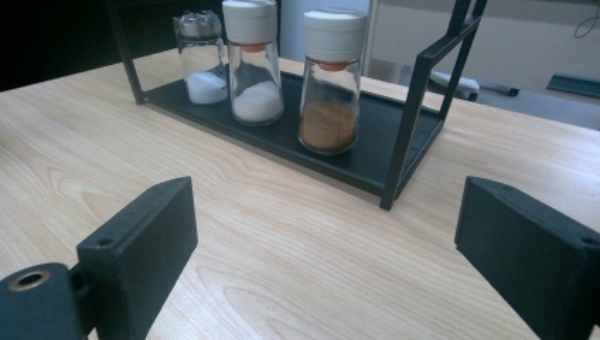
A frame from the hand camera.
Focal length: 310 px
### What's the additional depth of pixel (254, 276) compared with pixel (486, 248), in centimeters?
14.5 cm.

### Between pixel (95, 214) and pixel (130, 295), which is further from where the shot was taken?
Pixel (95, 214).

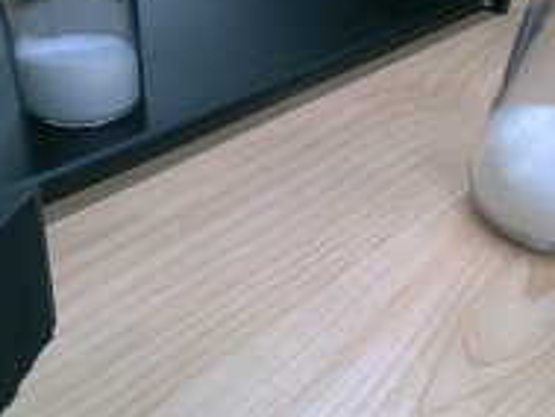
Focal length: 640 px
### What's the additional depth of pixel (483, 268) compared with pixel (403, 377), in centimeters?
4.2 cm.

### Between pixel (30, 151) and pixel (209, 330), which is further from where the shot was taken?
Pixel (30, 151).

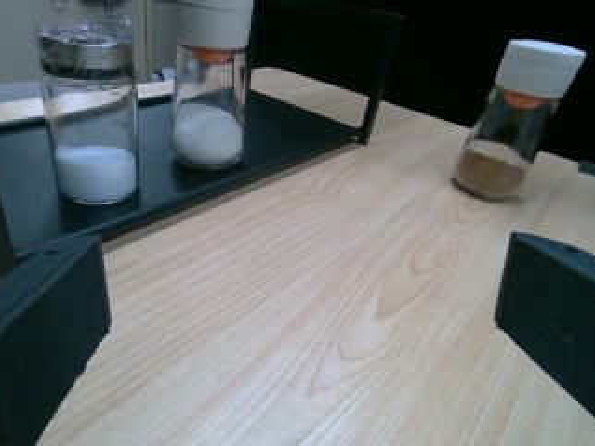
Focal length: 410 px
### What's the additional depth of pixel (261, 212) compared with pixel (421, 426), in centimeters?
13.7 cm.

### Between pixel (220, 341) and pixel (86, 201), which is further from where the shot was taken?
Pixel (86, 201).

